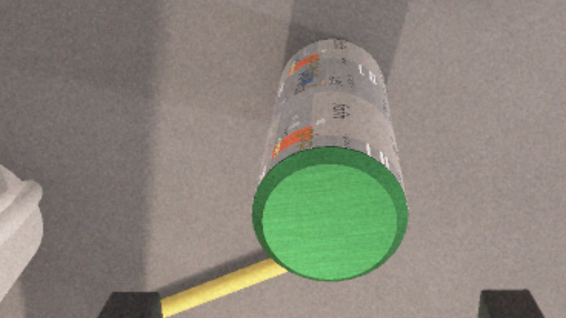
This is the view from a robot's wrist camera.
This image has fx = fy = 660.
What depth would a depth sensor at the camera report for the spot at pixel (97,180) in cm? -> ~37.3 centimeters.
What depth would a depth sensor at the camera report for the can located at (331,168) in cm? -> ~21.0 centimeters.
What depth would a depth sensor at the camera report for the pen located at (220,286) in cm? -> ~38.7 centimeters.
